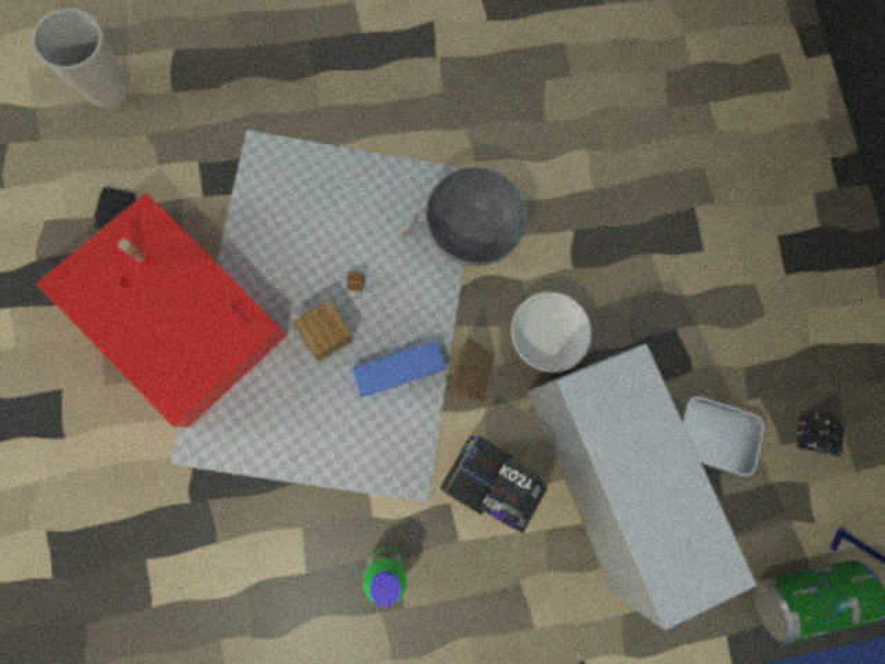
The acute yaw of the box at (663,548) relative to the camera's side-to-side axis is 68°.
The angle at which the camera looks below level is 79°.
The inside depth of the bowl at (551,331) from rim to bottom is 3.5cm.
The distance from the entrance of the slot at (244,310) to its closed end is 0.5cm.
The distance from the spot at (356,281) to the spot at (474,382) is 18.5cm.
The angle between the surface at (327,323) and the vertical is 90°.
